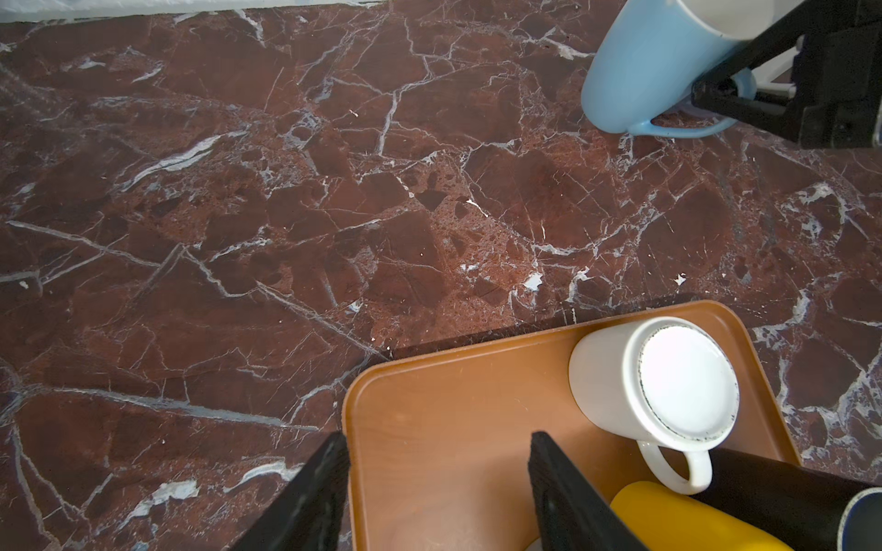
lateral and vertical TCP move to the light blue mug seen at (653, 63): right 15.2 cm and up 11.4 cm
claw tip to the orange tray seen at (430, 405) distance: 17.9 cm
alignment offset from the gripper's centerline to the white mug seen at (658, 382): right 14.7 cm and down 6.4 cm
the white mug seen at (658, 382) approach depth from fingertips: 9.0 cm
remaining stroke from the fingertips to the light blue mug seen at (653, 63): 19.1 cm
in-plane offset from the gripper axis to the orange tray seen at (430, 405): left 0.5 cm and down 12.5 cm
